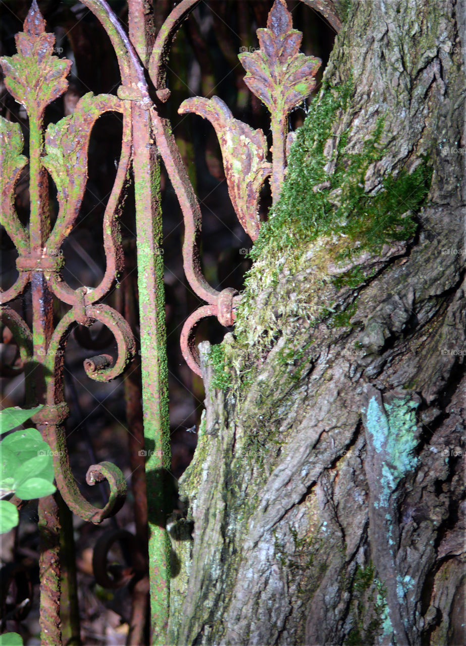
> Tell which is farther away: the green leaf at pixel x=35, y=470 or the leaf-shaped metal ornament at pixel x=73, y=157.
the leaf-shaped metal ornament
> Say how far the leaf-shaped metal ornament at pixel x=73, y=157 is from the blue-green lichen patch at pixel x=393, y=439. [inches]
14.6in
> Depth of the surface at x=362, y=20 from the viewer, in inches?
22.6in
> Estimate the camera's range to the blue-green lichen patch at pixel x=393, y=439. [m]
0.590m
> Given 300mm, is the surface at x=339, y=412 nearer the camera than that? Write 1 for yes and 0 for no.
0
